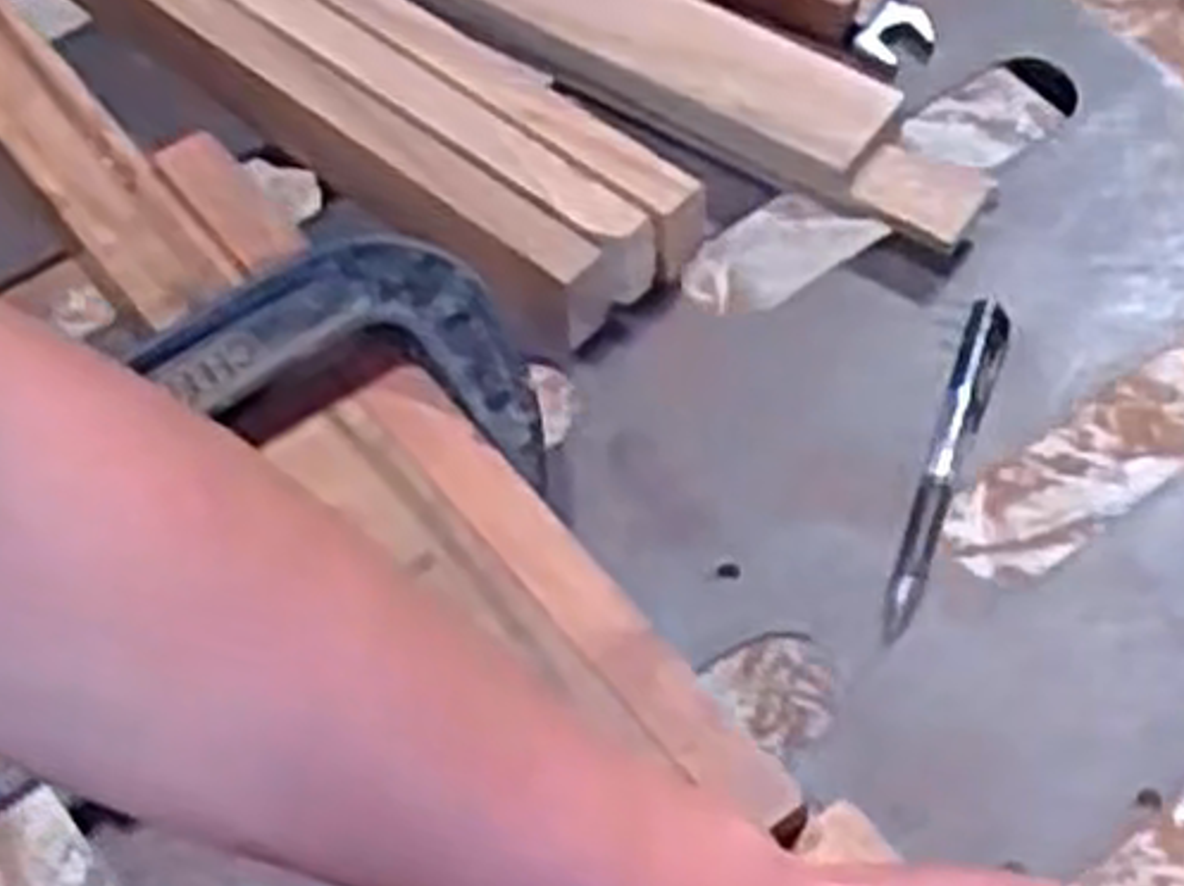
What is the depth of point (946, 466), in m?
0.639
